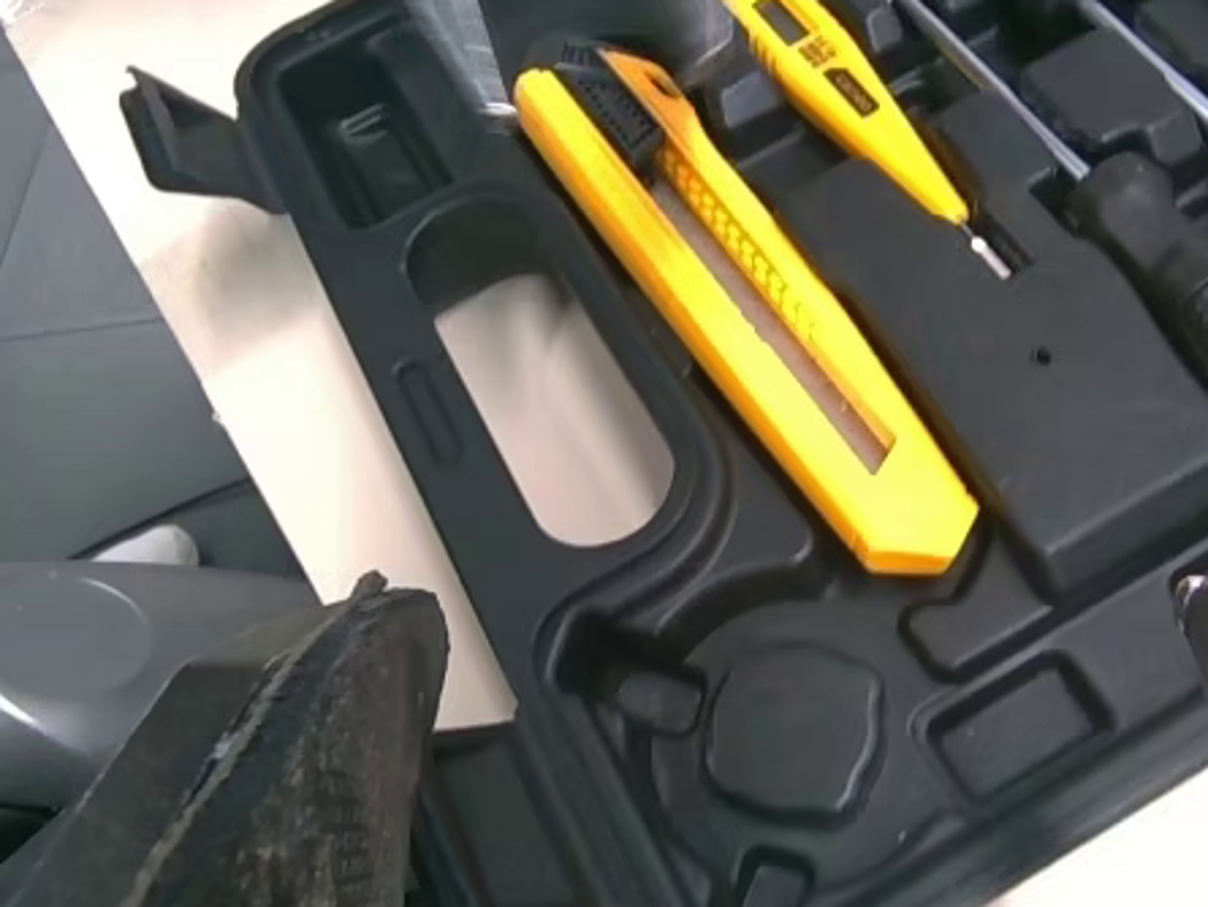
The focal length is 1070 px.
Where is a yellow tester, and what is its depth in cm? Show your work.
Position in the image: (832, 63)
Opposite edges: (794, 102), (862, 52)
Size in the image = sqrt((862 - 794)**2 + (102 - 52)**2) = 84 px
True size ~ 1.7 cm
Distance = focal length * true size / size in the image = 1070 * 1.7 / 84 = 21.7 cm
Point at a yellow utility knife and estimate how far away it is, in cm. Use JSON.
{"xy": [756, 316], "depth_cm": 20.0}
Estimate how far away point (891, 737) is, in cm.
17.0
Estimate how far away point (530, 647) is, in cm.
16.9
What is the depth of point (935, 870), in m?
0.151
